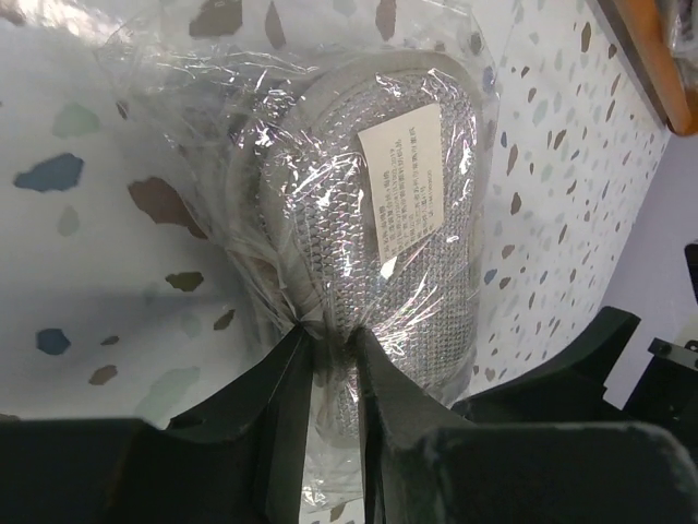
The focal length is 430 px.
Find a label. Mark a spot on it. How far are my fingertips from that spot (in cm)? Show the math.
Where the fingertips would meet: at (332, 336), depth ~ 14.8 cm
Label: at (404, 146), depth ~ 12.4 cm
Ahead = object depth - fingertip depth = 12.4 - 14.8 = -2.4 cm
Right of the fingertips ~ 2.2 cm
Down from the fingertips ~ -5.9 cm
Straight-line distance = sqrt(ahead**2 + right**2 + down**2) = sqrt((-2.4)**2 + 2.2**2 + (-5.9)**2) = 6.7 cm
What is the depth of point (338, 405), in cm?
15.0
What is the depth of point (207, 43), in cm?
12.5
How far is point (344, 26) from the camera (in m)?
0.157
